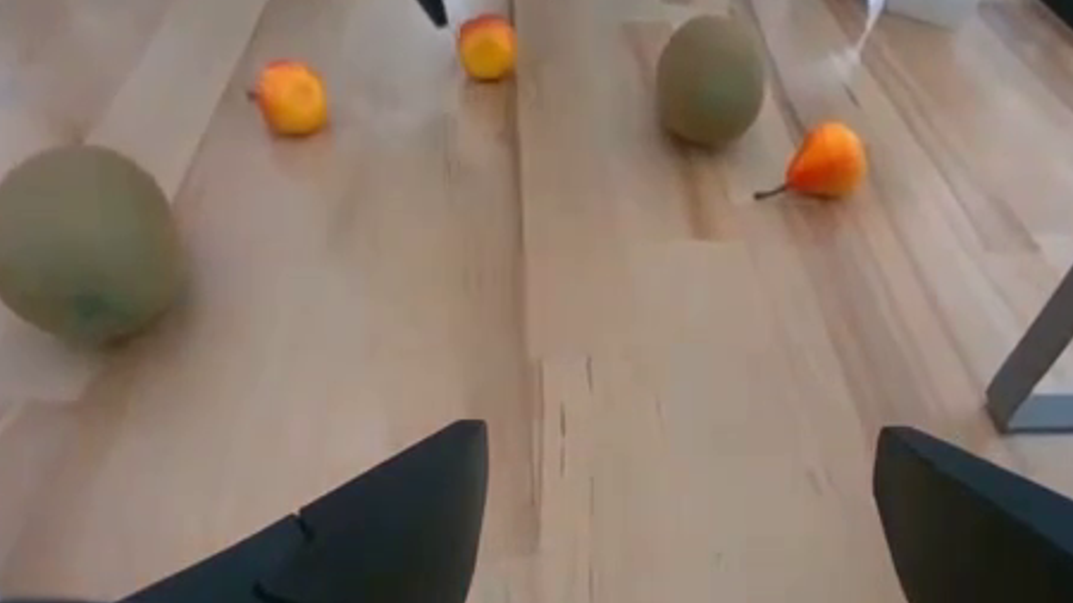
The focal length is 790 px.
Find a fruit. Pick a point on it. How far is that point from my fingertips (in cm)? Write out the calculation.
Where the fingertips would meet: at (703, 453), depth ≈ 10.9 cm
Fruit: at (84, 258), depth ≈ 22.8 cm
Forward = object depth − fingertip depth = 22.8 − 10.9 = 11.9 cm
Right of the fingertips ≈ -17.0 cm
Down from the fingertips ≈ -3.6 cm
Distance = √(forward² + right² + down²) = √(11.9² + (-17.0)² + (-3.6)²) = 21.1 cm
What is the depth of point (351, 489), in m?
0.081
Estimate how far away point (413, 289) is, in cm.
28.8
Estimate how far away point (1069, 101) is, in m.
0.455
